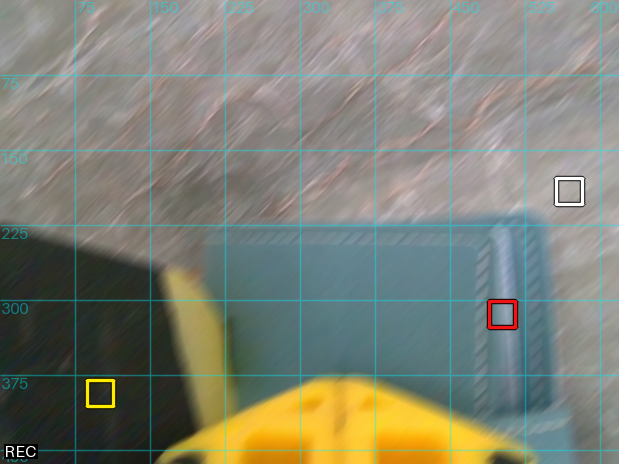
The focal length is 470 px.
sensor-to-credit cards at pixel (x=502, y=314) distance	0.09 meters
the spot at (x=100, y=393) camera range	0.07 meters
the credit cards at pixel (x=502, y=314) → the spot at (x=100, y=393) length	0.07 meters
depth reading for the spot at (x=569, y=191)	0.10 meters
